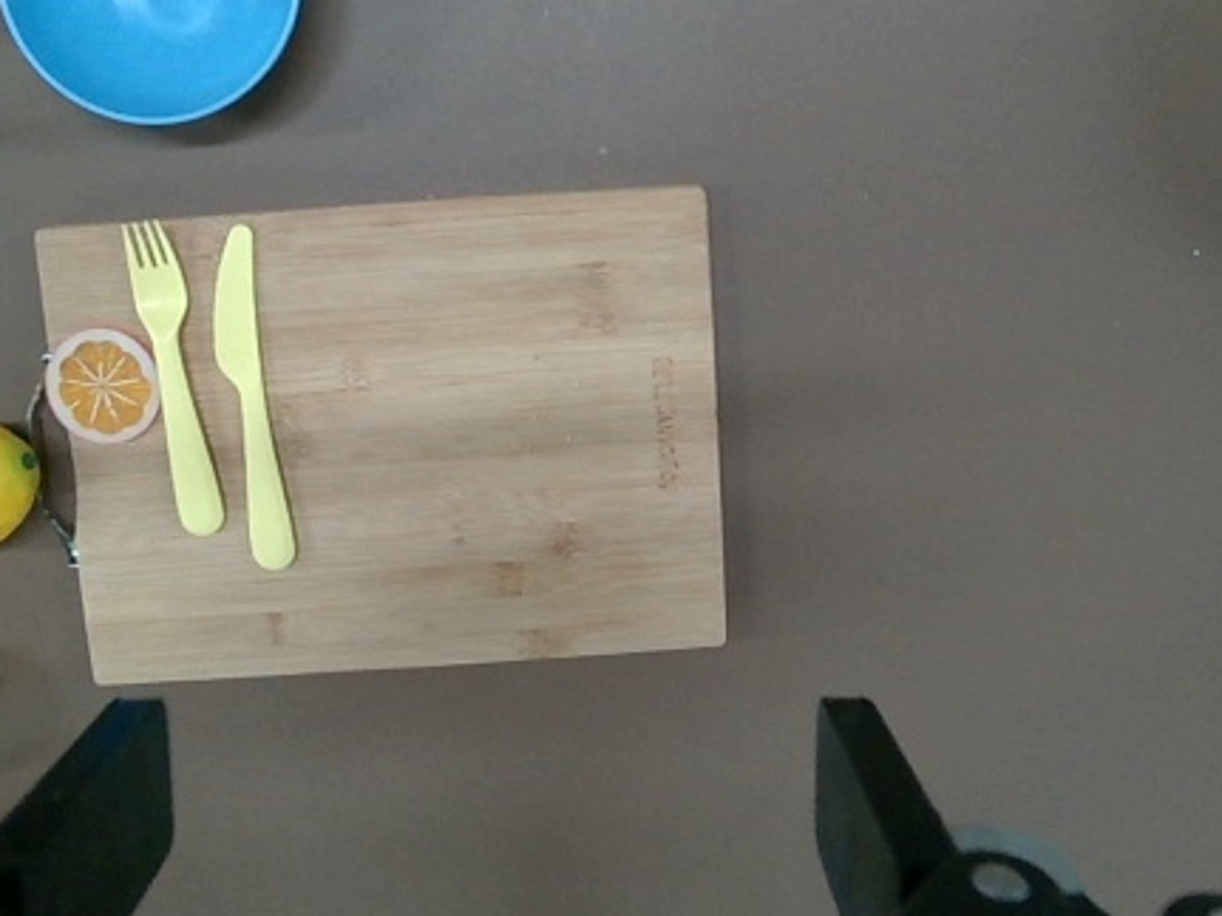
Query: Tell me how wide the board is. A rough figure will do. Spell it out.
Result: twenty-four centimetres
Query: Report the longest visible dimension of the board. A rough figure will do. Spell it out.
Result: thirty-four centimetres
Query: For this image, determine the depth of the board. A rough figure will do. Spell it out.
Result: fifty-five centimetres
